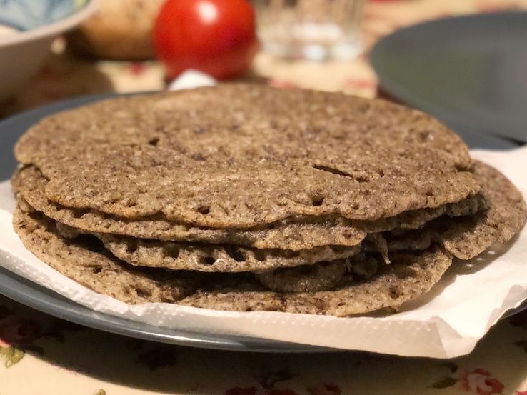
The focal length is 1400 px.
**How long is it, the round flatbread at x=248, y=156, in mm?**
I'd say 191 mm.

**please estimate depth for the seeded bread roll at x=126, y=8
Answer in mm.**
Somewhere near 815 mm.

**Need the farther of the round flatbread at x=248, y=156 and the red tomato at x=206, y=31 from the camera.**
The red tomato lies farther out.

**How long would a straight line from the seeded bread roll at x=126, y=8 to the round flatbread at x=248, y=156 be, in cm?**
Looks like 24.6 cm.

